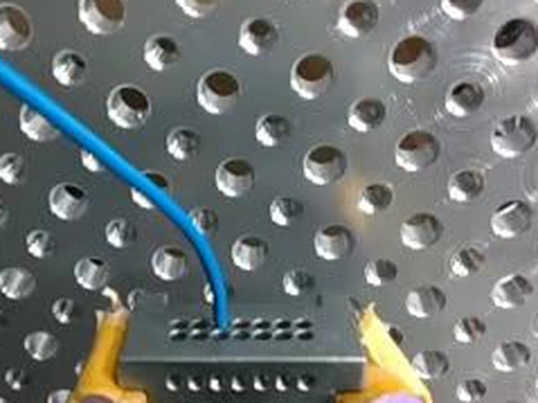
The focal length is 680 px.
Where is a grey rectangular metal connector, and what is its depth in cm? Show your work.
Position in the image: (278, 363)
Edge pixels: (122, 353), (363, 353)
Size in the image = 363 - 122 = 241 px
Actual size: about 4.0 cm
Distance = focal length * actual size / size in the image = 680 * 4.0 / 241 = 11.3 cm
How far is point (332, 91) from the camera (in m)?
0.143
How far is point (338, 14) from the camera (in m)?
0.135
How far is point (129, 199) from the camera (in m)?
0.158
